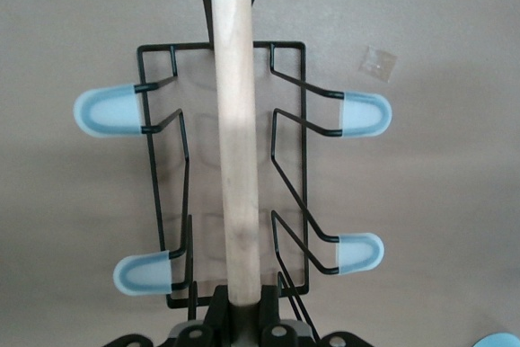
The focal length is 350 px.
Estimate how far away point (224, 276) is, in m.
0.331
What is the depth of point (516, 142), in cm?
34.1
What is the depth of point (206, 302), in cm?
33.0
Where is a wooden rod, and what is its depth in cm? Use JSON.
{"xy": [231, 5], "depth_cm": 11.3}
